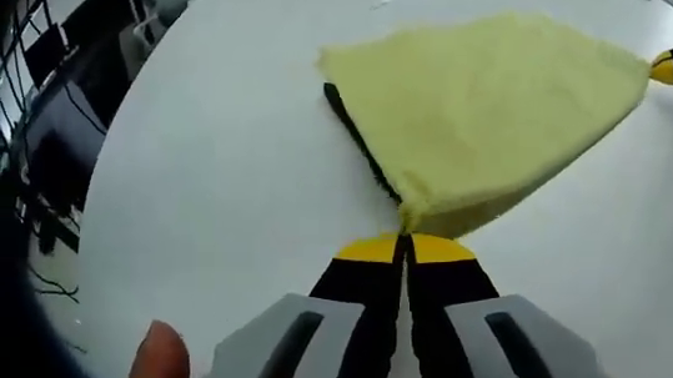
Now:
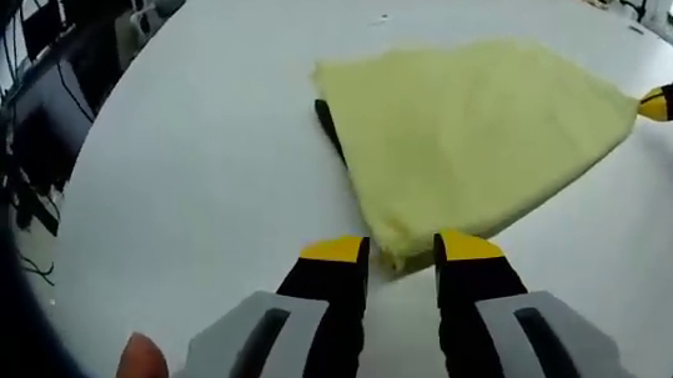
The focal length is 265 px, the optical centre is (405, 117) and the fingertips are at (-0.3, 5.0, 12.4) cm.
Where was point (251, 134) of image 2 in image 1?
[262, 126]
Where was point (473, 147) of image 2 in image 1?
[485, 120]
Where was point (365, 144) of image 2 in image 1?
[376, 123]
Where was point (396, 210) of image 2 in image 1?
[417, 174]
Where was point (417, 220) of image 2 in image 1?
[439, 185]
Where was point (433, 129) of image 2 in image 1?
[443, 105]
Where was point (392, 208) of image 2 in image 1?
[413, 172]
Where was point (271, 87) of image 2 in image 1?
[278, 79]
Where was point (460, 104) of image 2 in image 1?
[468, 78]
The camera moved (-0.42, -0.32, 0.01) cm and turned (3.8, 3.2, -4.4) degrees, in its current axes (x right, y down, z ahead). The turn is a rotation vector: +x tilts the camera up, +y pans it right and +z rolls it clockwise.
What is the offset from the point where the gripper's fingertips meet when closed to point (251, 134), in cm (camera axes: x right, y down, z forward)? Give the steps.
In image 1: (262, 126)
Lens distortion: too large to triangulate
Estimated depth: about 19.2 cm
Right of the camera: about -12.7 cm
Down from the camera: about 1.4 cm
Offset = (right, down, depth) - fingertips = (-12.7, 1.4, 19.2) - (-0.3, 5.0, 12.4) = (-12.4, -3.6, 6.8) cm
Would closing now pinch that exact spot? no
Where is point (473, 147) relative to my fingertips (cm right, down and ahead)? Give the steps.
In image 1: (485, 120)
Lens distortion: small
With the camera's turn undone = (485, 120) rotated by (-3.8, -3.2, 4.4) degrees = (468, 143)
Shift in x = 468 - 473 = -5 px, too small to triangulate
Estimated depth: about 19.7 cm
Right of the camera: about 5.2 cm
Down from the camera: about 2.3 cm
Offset = (right, down, depth) - fingertips = (5.2, 2.3, 19.7) - (-0.3, 5.0, 12.4) = (5.5, -2.7, 7.3) cm
Would closing now pinch that exact spot? no
